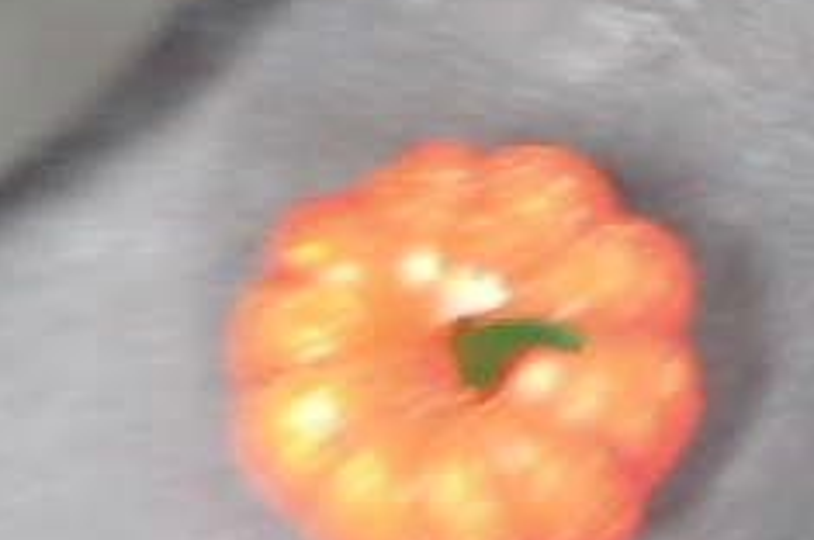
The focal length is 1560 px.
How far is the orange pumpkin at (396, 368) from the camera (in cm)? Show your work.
Actual size ~ 8.0 cm
Edges: (230, 368), (697, 368)
Apparent size = 697 - 230 = 467 px
Depth = focal length * actual size / apparent size = 1560 * 8.0 / 467 = 26.7 cm
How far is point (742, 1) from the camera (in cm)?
31.3
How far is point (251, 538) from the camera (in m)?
0.318
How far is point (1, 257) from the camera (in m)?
0.343
